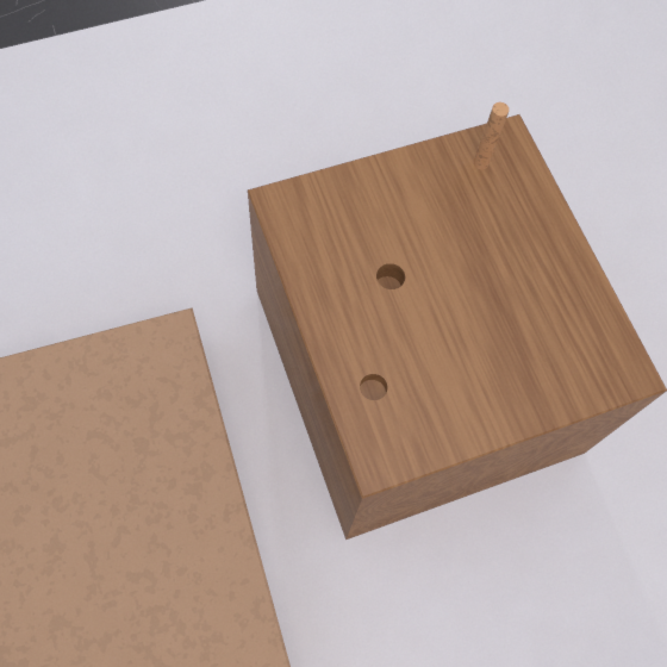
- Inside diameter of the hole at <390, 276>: 1cm
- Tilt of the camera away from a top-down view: 23 deg
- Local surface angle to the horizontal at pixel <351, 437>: 0 deg
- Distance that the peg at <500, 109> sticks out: 3cm
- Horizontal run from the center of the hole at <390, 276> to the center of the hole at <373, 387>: 4cm
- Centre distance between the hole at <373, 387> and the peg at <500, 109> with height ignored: 9cm
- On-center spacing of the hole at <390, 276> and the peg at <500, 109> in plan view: 5cm
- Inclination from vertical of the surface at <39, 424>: 90 deg
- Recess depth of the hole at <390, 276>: 1cm
